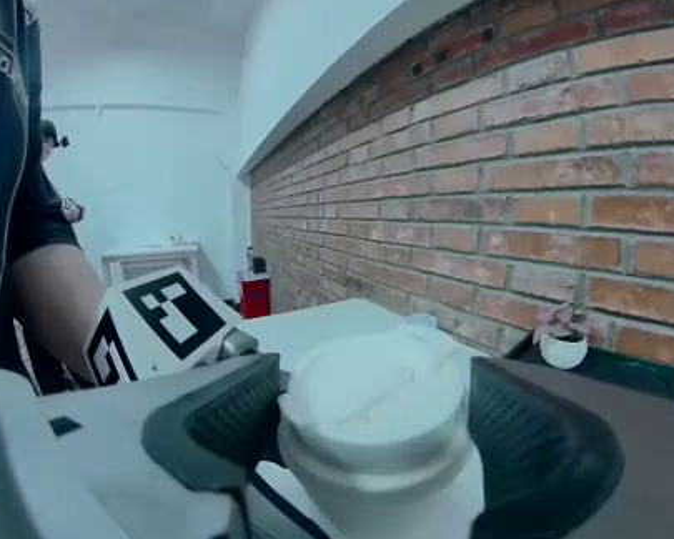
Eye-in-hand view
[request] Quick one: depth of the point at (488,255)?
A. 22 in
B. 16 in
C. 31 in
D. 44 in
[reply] B
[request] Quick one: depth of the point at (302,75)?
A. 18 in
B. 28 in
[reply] B
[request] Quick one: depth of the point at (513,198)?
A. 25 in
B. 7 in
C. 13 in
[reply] C
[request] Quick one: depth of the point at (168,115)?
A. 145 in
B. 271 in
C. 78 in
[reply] C
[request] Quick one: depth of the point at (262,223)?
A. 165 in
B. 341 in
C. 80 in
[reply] C
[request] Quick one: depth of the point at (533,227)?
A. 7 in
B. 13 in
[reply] B
